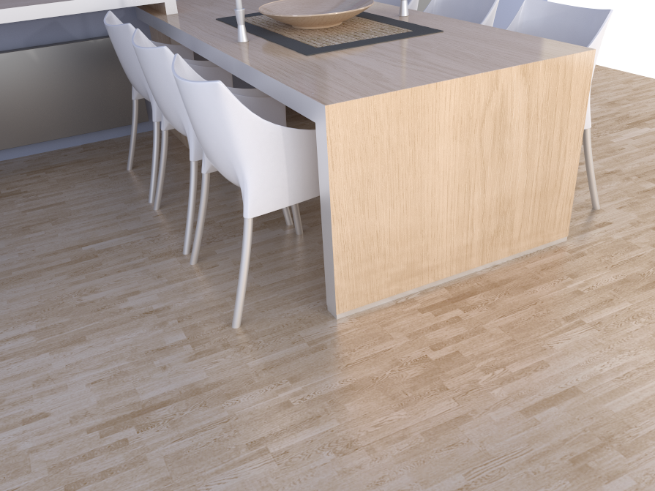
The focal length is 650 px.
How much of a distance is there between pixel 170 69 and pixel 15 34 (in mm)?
1642

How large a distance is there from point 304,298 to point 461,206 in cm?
62

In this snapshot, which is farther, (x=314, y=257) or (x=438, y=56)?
(x=314, y=257)

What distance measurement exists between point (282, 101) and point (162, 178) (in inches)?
40.9

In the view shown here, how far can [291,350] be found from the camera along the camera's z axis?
2.00 m

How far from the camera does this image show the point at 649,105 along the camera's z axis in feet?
12.7

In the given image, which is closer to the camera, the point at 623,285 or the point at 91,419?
the point at 91,419

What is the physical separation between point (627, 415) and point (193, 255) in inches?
61.5

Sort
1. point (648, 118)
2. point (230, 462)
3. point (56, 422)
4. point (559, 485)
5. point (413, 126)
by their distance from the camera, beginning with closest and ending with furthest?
point (559, 485), point (230, 462), point (56, 422), point (413, 126), point (648, 118)

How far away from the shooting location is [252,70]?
222cm

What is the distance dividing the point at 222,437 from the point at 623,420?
1.04 m

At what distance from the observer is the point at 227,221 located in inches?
111

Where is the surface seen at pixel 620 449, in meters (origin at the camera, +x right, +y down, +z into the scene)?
(0.72, 0.50, 1.60)

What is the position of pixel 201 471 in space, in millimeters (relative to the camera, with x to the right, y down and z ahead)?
(-312, 560, 1595)

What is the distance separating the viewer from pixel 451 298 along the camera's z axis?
7.23 feet

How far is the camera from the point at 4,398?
1869mm

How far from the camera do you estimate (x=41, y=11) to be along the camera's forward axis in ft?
9.91

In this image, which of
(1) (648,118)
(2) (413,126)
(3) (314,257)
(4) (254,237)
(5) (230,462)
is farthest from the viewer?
(1) (648,118)

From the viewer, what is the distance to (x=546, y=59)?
6.83ft

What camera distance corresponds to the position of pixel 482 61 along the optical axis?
6.89 feet

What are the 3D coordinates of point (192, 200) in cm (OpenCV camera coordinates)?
(-52, -17, 250)

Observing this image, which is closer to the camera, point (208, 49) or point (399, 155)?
point (399, 155)

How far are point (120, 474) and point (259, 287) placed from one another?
885 mm
